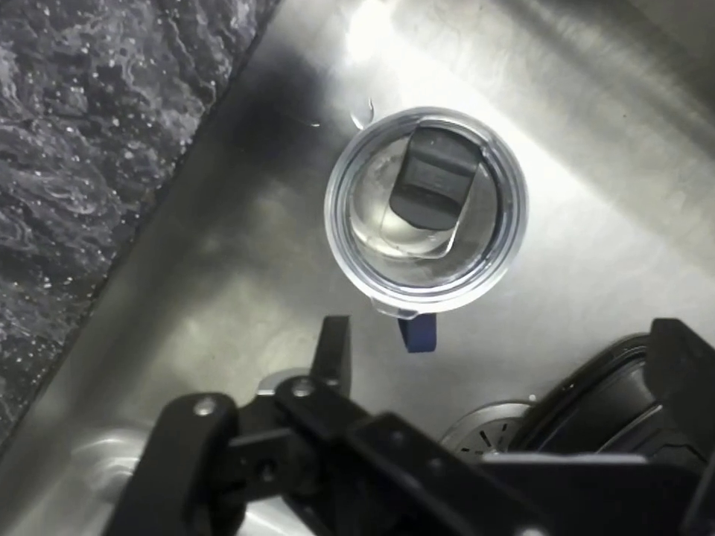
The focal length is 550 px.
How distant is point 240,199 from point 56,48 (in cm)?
15.6

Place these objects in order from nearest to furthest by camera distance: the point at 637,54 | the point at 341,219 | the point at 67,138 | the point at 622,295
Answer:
the point at 67,138 < the point at 341,219 < the point at 637,54 < the point at 622,295

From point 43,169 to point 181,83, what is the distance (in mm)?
55

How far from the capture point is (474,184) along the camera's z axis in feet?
0.77

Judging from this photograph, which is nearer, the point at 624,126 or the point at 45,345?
the point at 45,345

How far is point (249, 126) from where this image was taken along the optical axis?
1.066ft

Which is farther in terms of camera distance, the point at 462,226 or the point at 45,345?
the point at 462,226

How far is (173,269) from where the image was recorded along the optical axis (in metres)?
0.34

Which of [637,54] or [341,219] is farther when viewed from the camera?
[637,54]

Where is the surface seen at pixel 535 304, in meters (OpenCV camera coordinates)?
(0.117, 0.024, 0.351)

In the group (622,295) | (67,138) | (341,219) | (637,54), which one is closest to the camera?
(67,138)

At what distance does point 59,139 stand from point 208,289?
6.57 inches

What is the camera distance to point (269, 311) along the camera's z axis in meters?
0.35

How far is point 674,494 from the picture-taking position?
0.274 ft

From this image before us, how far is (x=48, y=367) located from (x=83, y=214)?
0.06 m

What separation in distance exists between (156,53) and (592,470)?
0.17 metres

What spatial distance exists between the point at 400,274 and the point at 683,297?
22.5 centimetres

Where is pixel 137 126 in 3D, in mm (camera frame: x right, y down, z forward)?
(-73, -47, 189)

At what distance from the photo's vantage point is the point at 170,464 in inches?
3.68

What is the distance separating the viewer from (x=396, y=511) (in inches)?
3.34

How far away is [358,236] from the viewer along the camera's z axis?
23.7 centimetres

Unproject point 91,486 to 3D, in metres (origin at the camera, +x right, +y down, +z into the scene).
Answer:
(-0.157, 0.130, 0.337)

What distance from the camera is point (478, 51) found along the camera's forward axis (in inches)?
12.48
